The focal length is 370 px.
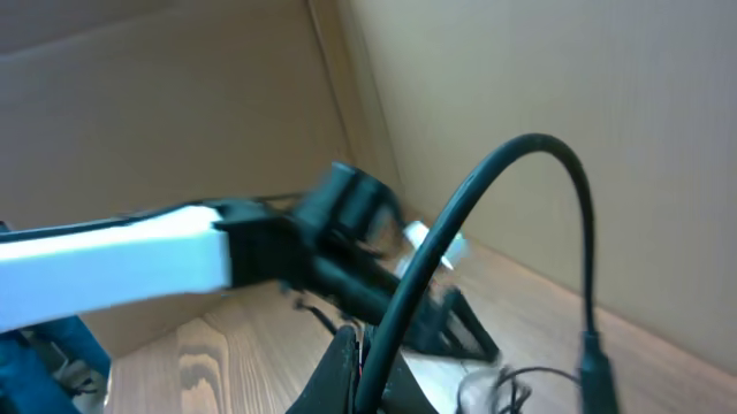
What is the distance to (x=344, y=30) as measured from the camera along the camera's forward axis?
2.802 ft

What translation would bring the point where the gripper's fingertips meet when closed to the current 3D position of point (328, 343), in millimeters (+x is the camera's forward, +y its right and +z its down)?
(584, -65, 215)

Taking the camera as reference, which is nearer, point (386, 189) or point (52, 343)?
point (386, 189)

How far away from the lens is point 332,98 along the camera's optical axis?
878 millimetres

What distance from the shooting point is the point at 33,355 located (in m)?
1.311

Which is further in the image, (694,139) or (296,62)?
(296,62)

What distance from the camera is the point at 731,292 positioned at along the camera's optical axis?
1.349ft

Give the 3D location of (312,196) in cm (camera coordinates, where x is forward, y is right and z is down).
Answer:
(35.5, -4.9, -1.0)

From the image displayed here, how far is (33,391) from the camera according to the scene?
1268 millimetres

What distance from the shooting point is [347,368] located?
0.228 feet

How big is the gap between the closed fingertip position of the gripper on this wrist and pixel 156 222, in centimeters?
23.2

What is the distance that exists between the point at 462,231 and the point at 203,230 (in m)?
0.673

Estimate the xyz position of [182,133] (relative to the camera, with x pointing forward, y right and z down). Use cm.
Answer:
(75.6, -37.1, -14.7)

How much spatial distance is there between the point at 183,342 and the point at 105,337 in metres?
0.163

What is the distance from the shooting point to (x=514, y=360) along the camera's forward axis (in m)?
0.545

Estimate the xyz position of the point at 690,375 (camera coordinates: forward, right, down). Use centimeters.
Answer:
(46.0, 40.5, 21.1)

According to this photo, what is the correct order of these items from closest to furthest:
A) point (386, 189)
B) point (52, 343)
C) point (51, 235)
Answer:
point (51, 235)
point (386, 189)
point (52, 343)

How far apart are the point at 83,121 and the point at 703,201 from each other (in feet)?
3.085

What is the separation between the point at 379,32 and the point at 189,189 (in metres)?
0.521

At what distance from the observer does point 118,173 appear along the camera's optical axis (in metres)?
0.725

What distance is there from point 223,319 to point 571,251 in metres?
0.707

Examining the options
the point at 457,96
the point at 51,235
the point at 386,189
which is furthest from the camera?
the point at 457,96

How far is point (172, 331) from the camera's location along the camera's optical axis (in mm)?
839

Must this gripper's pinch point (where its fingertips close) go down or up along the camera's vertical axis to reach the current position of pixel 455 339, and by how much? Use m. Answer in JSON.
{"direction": "down", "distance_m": 0.081}

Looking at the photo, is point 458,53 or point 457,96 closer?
point 458,53

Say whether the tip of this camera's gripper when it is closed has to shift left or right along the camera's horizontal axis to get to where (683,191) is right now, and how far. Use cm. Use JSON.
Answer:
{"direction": "right", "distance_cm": 35.1}

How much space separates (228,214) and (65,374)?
1.851 m
